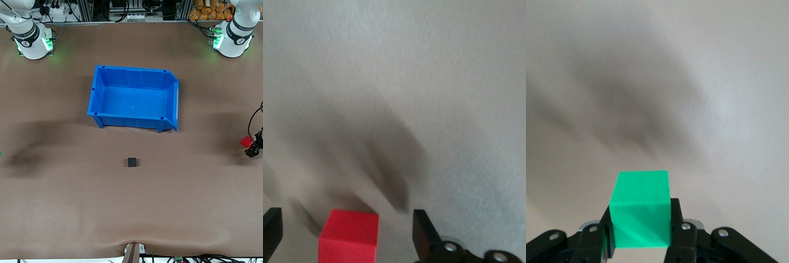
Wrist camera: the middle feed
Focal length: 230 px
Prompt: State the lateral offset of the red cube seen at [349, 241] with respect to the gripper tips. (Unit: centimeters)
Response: About 0.3cm to the right.

